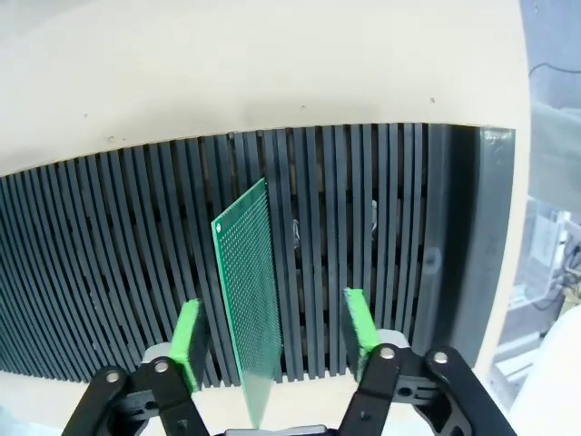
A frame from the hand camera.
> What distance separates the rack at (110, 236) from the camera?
Roughly 17.9 cm
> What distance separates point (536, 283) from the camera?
Roughly 129.2 cm
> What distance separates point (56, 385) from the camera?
Roughly 23.4 cm
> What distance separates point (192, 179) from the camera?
Roughly 17.6 cm
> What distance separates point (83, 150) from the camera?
Roughly 18.0 cm
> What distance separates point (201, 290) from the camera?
Roughly 19.5 cm
